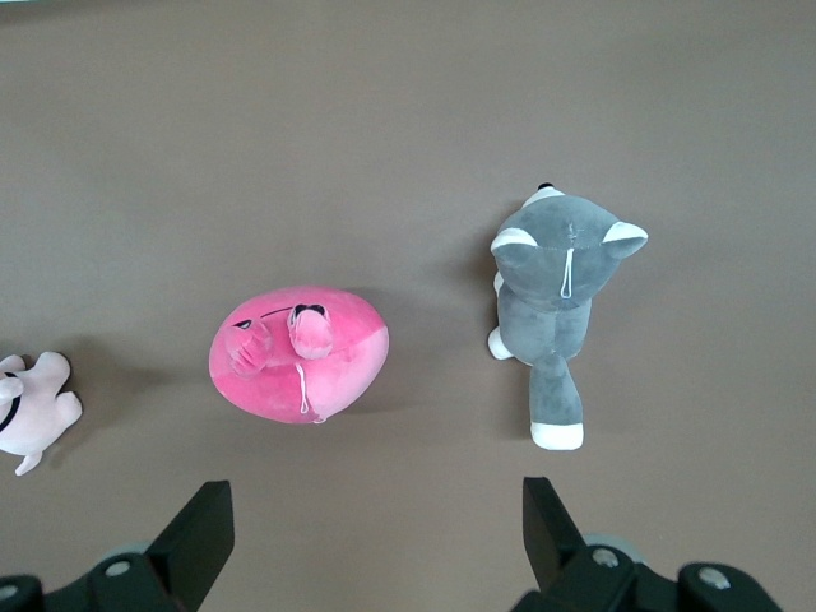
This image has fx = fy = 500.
lateral move to align with the pink toy located at [298, 351]: left 85 millimeters
approach-axis distance from the jaw tips to the pink toy located at [298, 351]: 270 millimeters
the grey husky plush along-axis offset from the gripper tips: 290 millimeters
gripper-frame in-plane fingertip move to the grey husky plush: right 147 millimeters, up 81 millimeters
